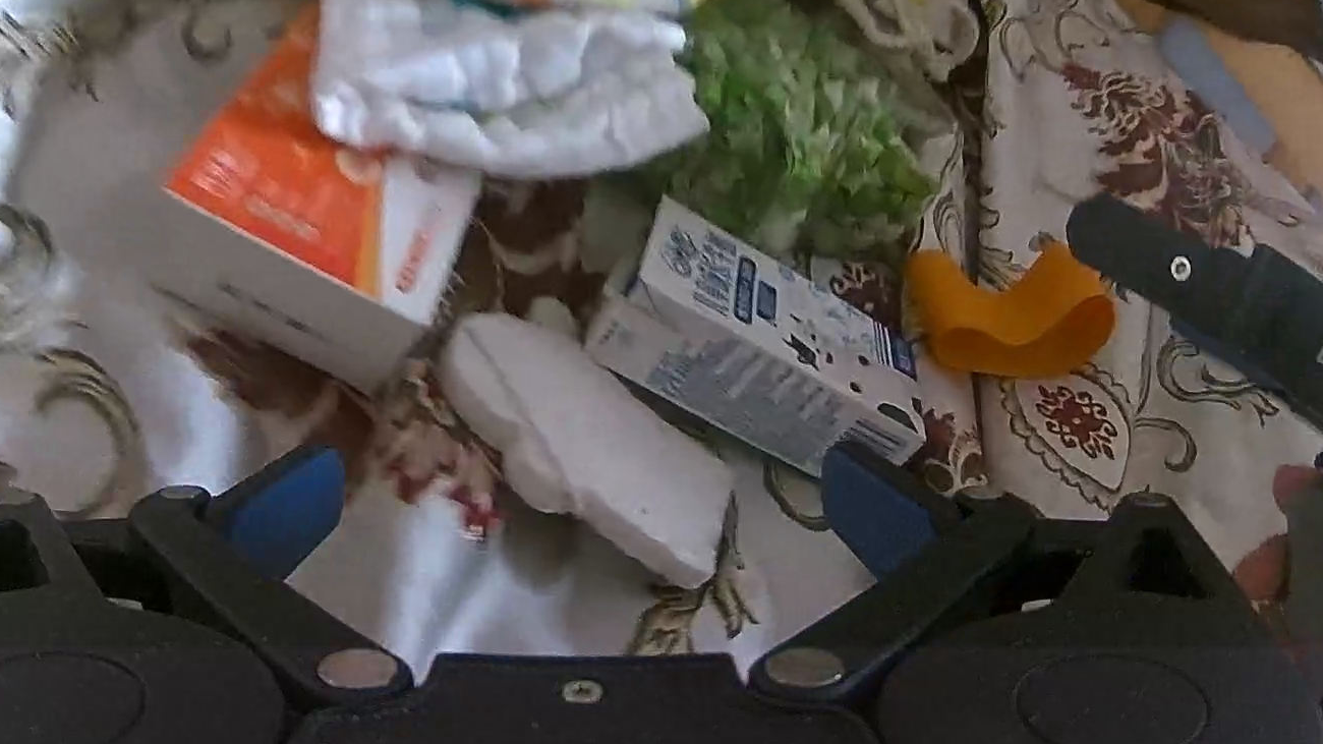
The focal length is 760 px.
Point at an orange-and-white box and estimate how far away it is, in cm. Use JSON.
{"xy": [322, 246], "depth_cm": 18.1}
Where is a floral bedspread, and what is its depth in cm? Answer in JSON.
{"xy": [5, 3], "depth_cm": 17.9}
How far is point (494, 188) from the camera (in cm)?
26.0
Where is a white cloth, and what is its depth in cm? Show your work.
Location: (554, 95)
Opposite edges: (495, 173), (522, 13)
Size in pixels = sqrt((522 - 495)**2 + (173 - 13)**2) = 162 px
Actual size ~ 4.7 cm
Distance from the camera = focal length * actual size / size in pixels = 760 * 4.7 / 162 = 22.0 cm
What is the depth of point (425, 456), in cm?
18.6
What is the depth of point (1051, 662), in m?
0.053
